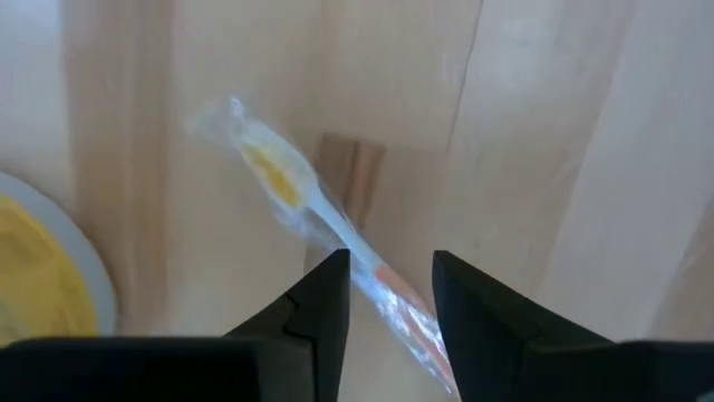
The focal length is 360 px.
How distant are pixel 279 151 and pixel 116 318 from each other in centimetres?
10.3

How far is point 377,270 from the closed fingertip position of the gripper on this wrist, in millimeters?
29

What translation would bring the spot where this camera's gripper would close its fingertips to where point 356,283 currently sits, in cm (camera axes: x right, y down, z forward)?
(-1.1, 1.2, 3.0)

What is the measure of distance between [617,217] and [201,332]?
0.544 ft

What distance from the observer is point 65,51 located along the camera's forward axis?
0.124 meters

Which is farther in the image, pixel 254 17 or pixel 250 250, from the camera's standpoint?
pixel 250 250

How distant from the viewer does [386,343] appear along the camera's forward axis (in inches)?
5.75

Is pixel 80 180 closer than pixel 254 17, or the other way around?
pixel 254 17

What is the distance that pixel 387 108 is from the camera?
12.0 cm

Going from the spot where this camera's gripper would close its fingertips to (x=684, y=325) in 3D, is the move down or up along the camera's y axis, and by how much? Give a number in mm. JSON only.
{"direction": "down", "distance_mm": 27}

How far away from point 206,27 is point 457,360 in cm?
12.3

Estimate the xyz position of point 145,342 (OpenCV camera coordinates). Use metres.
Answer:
(-0.021, 0.014, 0.035)

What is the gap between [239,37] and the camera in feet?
0.385

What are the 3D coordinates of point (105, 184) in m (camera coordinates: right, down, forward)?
(-0.096, -0.007, 0.137)

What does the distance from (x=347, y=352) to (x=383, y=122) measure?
0.094 metres

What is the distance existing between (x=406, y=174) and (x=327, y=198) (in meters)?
0.029

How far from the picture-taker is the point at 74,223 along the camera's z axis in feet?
0.458

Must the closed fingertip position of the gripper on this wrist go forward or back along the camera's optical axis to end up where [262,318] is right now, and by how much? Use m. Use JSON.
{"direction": "back", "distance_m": 0.045}

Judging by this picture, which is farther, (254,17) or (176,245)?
(176,245)

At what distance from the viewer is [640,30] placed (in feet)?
0.351

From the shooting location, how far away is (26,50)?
0.409 ft

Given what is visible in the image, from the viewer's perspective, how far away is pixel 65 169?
0.447 ft

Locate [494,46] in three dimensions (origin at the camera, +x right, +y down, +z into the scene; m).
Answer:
(0.043, -0.048, 0.112)

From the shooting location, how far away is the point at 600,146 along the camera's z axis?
0.117 metres

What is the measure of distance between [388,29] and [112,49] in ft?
0.307
